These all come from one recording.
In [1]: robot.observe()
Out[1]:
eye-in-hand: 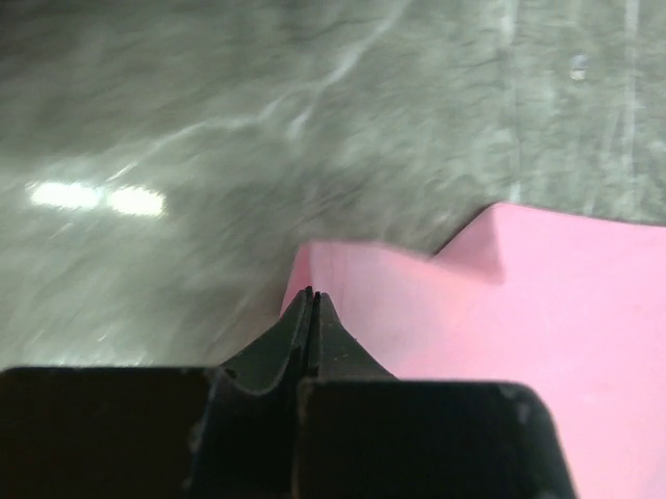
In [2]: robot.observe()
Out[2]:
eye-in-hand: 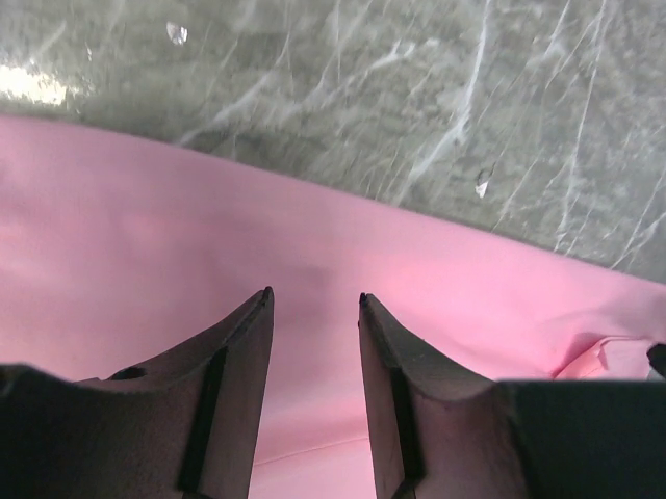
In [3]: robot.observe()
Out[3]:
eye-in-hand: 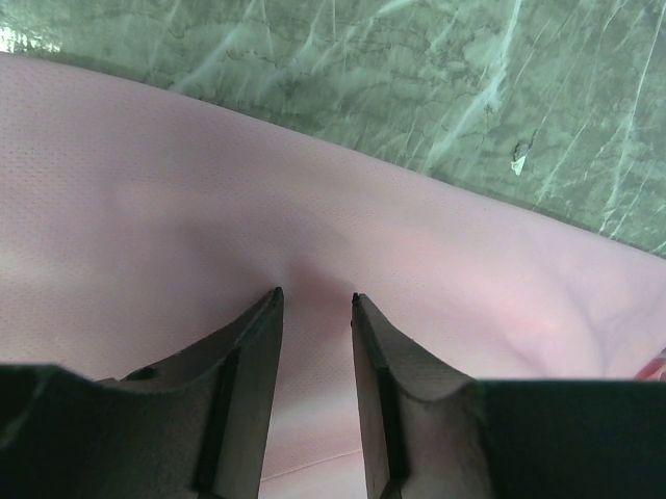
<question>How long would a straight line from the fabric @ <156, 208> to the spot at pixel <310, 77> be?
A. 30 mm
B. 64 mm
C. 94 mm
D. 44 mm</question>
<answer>B. 64 mm</answer>
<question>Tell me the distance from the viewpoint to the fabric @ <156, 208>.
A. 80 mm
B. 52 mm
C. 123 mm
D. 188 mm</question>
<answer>C. 123 mm</answer>
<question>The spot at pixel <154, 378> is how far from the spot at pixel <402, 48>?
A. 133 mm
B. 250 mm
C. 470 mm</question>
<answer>A. 133 mm</answer>
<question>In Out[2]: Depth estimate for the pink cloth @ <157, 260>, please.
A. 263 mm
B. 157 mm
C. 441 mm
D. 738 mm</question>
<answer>B. 157 mm</answer>
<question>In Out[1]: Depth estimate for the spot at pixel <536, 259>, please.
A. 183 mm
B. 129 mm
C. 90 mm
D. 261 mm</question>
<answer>D. 261 mm</answer>
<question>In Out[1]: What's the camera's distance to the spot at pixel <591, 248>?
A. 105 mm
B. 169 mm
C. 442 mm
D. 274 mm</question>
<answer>D. 274 mm</answer>
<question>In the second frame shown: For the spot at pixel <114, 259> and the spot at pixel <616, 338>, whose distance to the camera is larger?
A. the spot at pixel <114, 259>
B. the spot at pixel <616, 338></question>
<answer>B. the spot at pixel <616, 338></answer>
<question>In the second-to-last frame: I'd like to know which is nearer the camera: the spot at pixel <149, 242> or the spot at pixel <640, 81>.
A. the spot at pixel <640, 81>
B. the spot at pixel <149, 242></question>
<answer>B. the spot at pixel <149, 242></answer>
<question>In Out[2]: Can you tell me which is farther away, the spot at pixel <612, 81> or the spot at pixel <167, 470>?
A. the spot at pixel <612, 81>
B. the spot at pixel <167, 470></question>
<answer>A. the spot at pixel <612, 81></answer>
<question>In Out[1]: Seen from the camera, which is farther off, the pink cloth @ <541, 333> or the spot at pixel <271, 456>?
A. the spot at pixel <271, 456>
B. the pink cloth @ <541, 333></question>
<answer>B. the pink cloth @ <541, 333></answer>
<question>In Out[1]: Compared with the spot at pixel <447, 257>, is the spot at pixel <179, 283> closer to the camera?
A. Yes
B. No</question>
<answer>A. Yes</answer>
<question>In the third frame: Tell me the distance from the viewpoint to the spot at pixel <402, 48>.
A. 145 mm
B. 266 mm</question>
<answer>A. 145 mm</answer>
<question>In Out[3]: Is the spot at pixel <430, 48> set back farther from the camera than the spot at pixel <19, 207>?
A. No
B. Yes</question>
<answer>B. Yes</answer>
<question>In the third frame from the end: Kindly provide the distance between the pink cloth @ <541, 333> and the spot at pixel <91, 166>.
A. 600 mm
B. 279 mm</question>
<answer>B. 279 mm</answer>
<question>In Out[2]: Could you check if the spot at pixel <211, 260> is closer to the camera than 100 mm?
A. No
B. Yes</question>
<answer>A. No</answer>
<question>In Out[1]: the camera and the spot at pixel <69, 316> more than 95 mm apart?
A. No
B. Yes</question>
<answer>B. Yes</answer>
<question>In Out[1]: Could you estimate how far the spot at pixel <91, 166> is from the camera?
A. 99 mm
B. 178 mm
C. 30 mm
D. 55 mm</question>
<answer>B. 178 mm</answer>
